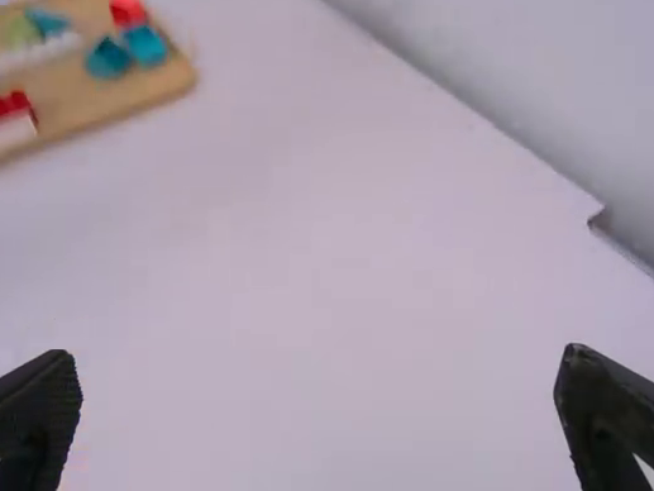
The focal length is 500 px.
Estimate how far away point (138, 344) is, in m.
0.31
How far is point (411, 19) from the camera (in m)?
0.52
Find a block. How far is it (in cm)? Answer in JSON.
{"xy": [127, 9], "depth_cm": 53.6}
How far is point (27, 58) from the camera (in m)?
0.51
